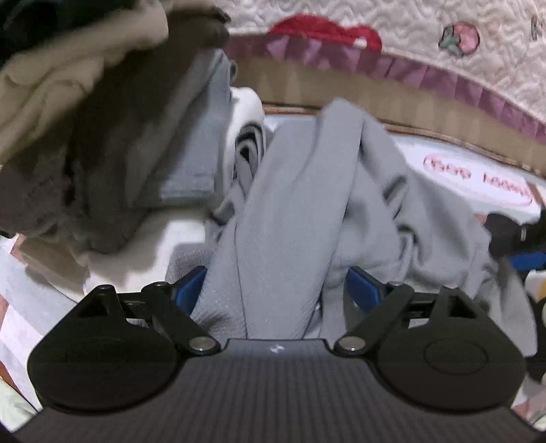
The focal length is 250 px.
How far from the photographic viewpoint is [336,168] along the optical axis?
7.79 inches

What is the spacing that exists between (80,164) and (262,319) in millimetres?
126

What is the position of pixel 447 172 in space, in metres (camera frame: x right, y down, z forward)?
(0.264, -0.065, 0.329)

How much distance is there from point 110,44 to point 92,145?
0.066 m

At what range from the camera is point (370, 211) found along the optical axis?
6.99 inches

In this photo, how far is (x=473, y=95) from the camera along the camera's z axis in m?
0.307

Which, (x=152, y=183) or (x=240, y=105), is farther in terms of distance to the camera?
(x=240, y=105)

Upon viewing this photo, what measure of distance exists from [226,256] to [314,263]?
0.166ft

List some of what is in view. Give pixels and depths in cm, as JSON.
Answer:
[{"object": "crumpled grey ribbed garment", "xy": [307, 211], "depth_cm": 16.6}, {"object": "printed rug", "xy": [478, 170], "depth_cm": 33.8}, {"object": "purple frill", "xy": [410, 68], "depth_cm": 31.7}]

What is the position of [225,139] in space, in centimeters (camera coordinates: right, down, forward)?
(-5.0, -7.4, 24.5)

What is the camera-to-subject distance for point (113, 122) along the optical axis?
4.75 inches

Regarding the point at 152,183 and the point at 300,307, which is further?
the point at 152,183

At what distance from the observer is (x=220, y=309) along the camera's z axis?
116 millimetres

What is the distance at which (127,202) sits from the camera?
13.8 centimetres

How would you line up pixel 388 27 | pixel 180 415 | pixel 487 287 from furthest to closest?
1. pixel 388 27
2. pixel 487 287
3. pixel 180 415

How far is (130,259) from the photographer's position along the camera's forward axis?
160 mm

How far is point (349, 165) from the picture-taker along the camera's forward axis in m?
0.205

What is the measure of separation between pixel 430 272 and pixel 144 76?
0.267 meters
